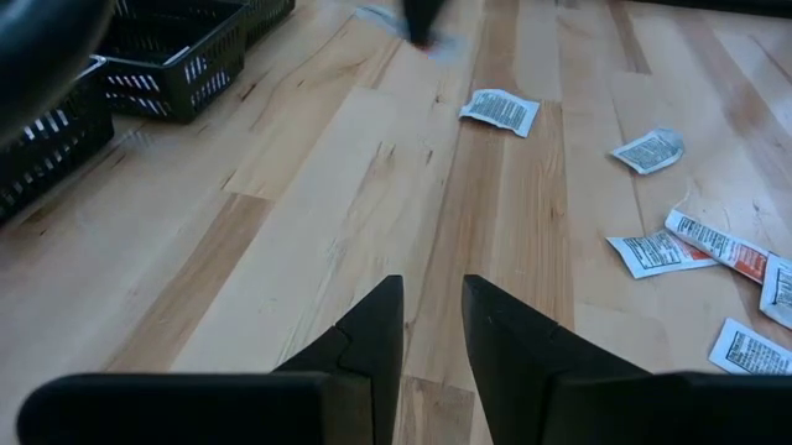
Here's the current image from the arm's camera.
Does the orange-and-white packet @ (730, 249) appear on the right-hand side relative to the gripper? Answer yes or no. yes
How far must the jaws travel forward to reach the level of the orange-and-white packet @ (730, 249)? 11.7 cm
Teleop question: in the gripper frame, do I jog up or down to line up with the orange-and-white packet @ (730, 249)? down
